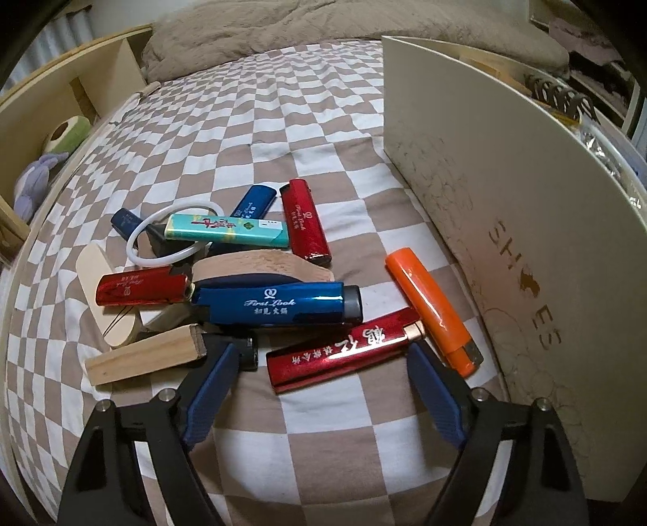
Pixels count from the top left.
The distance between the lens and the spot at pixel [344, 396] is 4.3 in.
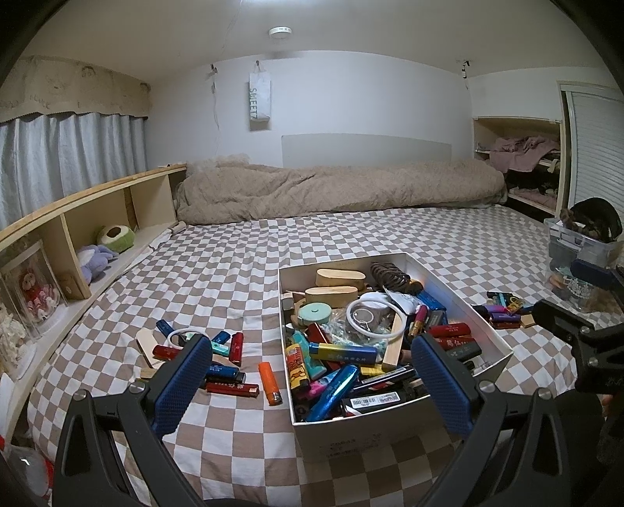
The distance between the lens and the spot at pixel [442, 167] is 47.0 in.
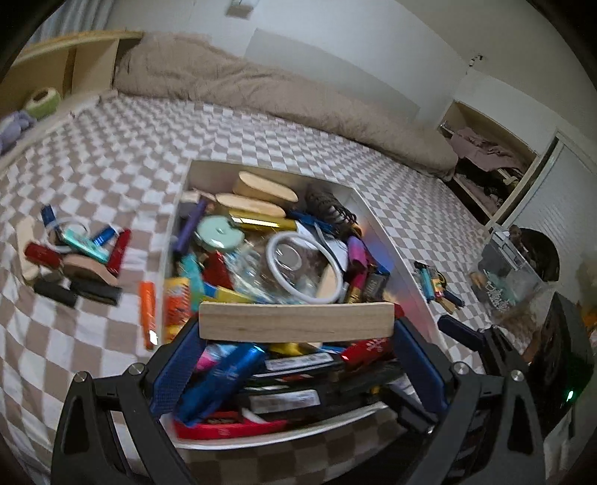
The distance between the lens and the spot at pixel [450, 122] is 48.0 in.
